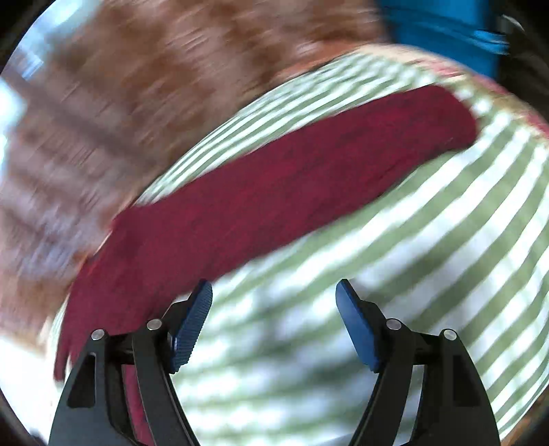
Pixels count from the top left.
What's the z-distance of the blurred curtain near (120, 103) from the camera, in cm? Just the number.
23.9
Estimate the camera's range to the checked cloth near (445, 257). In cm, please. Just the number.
9.7
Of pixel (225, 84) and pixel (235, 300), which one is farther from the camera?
pixel (225, 84)
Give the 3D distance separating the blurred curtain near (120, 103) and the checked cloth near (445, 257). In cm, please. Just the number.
45.6
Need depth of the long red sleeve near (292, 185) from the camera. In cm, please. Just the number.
18.1
